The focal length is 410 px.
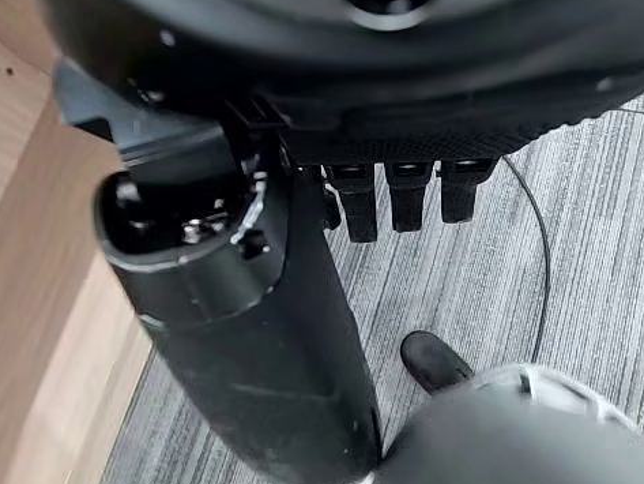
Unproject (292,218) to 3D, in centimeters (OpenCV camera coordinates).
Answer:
(-0.5, -0.4, 6.7)

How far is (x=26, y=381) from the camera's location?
0.408 metres

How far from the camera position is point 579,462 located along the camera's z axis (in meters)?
0.070

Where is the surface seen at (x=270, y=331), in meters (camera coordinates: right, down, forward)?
(-0.009, 0.015, 0.069)

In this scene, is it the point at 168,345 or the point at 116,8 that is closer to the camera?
the point at 116,8

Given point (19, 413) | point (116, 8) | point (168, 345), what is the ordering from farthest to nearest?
point (19, 413)
point (168, 345)
point (116, 8)

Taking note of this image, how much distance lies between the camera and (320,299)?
0.246 feet

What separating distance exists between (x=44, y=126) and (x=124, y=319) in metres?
0.231

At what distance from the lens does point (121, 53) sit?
0.052 metres

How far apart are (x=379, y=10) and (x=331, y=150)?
0.024m

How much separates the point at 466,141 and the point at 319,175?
0.088ft

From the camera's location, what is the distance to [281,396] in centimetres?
7.7

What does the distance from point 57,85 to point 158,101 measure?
14 mm

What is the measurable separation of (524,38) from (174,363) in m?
0.071

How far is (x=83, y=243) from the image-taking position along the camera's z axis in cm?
42.8

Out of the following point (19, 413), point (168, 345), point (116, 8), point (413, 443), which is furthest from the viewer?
point (19, 413)

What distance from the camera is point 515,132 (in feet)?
0.202

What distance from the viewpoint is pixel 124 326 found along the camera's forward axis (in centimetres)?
42.9

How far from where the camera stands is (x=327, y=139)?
63 mm

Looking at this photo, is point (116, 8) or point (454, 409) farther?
point (454, 409)

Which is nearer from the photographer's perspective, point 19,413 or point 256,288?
point 256,288

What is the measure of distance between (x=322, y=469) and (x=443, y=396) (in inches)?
1.63

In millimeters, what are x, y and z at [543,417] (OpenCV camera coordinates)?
(51, 41, 89)
